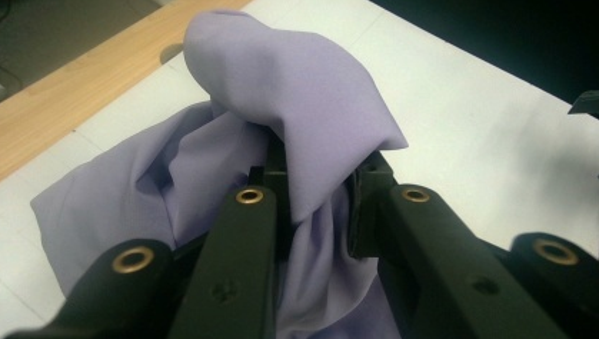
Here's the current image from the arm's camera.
how far away is the cloth seen at (296, 128) from the camera in this shot
[cm]
9.3
how far away is the point at (72, 133) from the camera in this shot
[cm]
32.9
how far away is the point at (539, 328) from the camera in this shot
[cm]
4.6
how far away is the point at (129, 129) from the camera in this shot
[cm]
35.7
how far away is the point at (76, 140) from the camera in this shot
[cm]
32.6
how far away is the point at (455, 286) from the camera in this shot
[cm]
5.4
